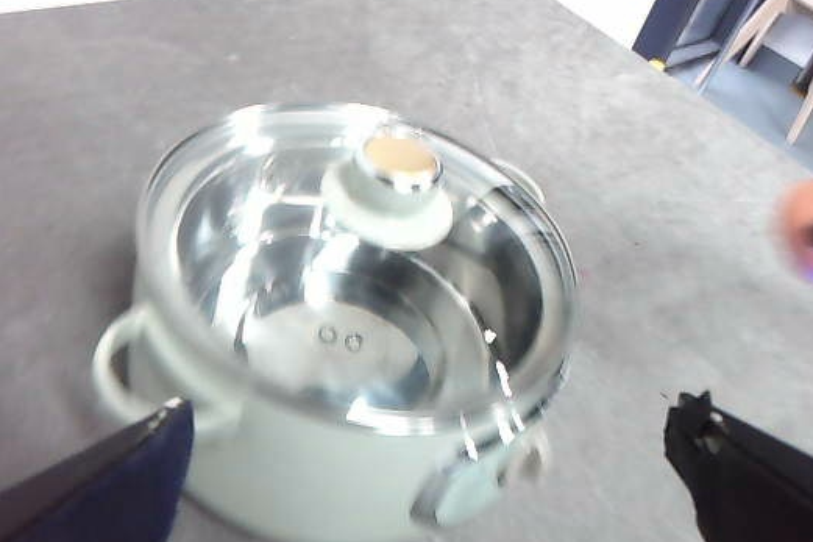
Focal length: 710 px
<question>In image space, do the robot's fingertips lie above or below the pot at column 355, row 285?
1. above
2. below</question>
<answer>2</answer>
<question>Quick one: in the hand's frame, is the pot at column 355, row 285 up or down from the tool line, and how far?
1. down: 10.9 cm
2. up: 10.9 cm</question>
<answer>1</answer>
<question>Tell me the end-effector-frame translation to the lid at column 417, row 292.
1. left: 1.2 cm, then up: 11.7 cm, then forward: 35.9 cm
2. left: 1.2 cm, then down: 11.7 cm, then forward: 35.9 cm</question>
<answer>2</answer>
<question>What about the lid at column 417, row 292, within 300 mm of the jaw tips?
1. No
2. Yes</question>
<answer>1</answer>
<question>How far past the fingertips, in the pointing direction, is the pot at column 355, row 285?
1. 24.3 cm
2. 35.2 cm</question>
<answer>2</answer>
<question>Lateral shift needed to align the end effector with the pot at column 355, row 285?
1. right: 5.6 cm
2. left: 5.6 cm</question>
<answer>2</answer>
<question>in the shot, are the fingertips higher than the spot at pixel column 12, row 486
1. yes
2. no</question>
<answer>1</answer>
